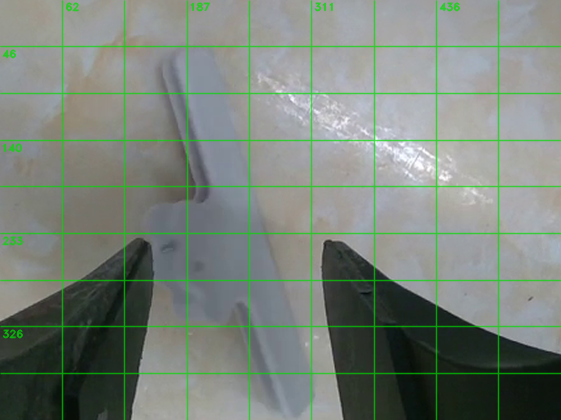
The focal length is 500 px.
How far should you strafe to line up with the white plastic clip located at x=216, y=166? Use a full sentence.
To be in line with the white plastic clip located at x=216, y=166, the fingertips should slide 0.4 in left.
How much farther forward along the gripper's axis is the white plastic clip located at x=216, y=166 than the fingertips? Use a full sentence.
The along-axis distance from the fingertips to the white plastic clip located at x=216, y=166 works out to 2.1 in.
